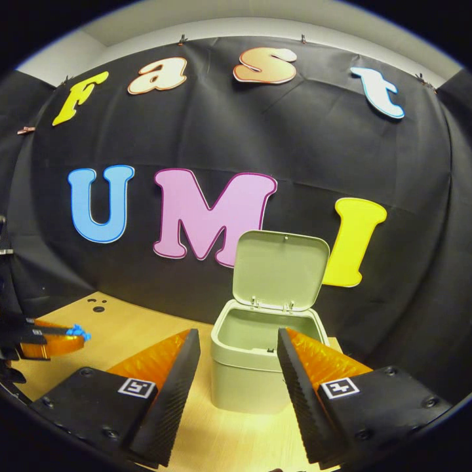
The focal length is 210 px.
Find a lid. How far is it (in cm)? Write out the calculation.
Position in the image: (280, 257)
Endpoints: (235, 265), (323, 276)
Apparent size = √((323 - 235)² + (276 - 265)²) = 89 px
Actual size ≈ 18.6 cm
Distance = focal length · actual size / apparent size = 210 · 18.6 / 89 = 43.9 cm
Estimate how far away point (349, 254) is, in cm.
52.6
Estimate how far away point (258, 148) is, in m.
0.490
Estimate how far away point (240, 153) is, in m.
0.499
